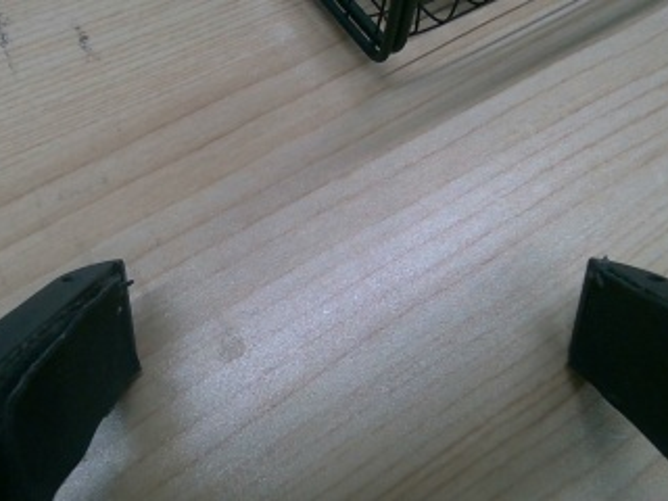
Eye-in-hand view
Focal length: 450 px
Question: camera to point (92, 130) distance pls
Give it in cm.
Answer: Close to 11.5 cm.

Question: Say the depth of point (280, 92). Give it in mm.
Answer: It's about 123 mm away.

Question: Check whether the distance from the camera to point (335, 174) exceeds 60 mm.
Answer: Yes

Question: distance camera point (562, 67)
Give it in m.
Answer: Point (562, 67) sits about 0.131 m away.

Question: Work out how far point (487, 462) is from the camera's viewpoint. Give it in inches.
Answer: Its depth is about 3.6 in.

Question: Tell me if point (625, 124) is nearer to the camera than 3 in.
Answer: No

